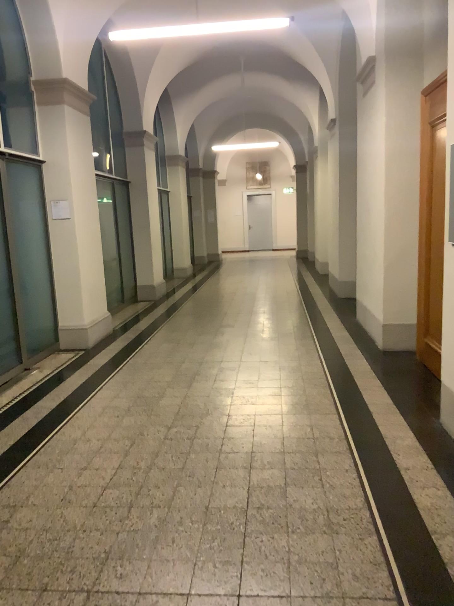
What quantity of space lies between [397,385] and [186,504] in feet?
7.38

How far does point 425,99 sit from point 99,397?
3.77 m

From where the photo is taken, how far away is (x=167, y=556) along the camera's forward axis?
2217 millimetres

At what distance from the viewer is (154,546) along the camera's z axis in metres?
2.29

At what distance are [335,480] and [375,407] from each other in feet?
3.63

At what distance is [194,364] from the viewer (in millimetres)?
4969

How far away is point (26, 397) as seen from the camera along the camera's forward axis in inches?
168

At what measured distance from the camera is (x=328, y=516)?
244 cm

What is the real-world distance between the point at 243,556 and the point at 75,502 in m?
1.00

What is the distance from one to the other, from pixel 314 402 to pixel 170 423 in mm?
1121

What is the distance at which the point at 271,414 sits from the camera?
372cm

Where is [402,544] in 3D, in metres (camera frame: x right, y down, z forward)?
(0.77, 1.08, 2.21)

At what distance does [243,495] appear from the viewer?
2.67 meters

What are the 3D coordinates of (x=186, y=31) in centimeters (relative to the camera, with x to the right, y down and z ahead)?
(-34, -230, 438)

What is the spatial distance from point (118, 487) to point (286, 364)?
239 centimetres

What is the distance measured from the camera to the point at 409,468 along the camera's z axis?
9.29 feet

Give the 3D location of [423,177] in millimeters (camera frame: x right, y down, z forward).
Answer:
(1738, -1045, 4453)

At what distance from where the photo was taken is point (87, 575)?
2.13 metres
